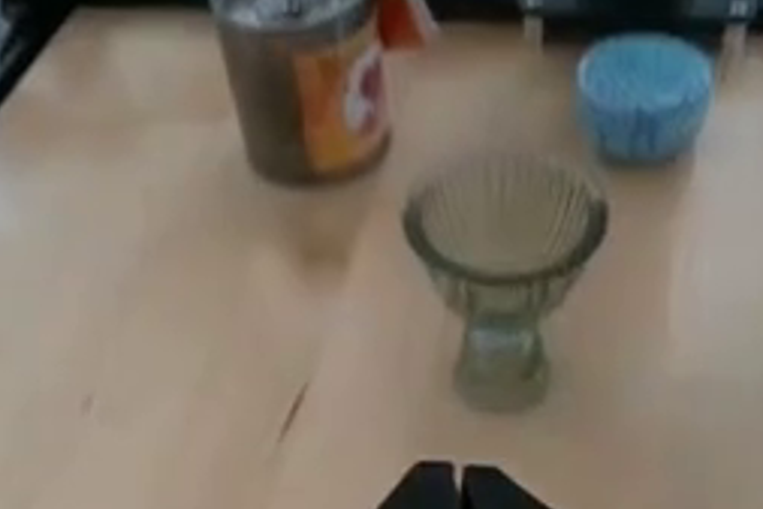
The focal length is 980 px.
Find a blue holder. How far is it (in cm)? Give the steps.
Position in the image: (640, 70)
Edge pixels: (577, 97), (710, 97)
Size in the image = 710 − 577 = 133 px
Physical size ≈ 6.0 cm
Depth = focal length × physical size / size in the image = 980 × 6.0 / 133 = 44.2 cm
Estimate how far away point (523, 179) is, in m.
0.342
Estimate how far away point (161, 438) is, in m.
0.394
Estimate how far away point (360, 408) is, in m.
0.394
